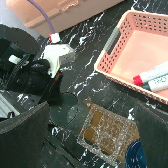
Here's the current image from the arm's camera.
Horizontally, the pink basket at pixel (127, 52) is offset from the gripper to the right.
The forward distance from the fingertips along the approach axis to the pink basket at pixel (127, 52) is 0.316 metres.
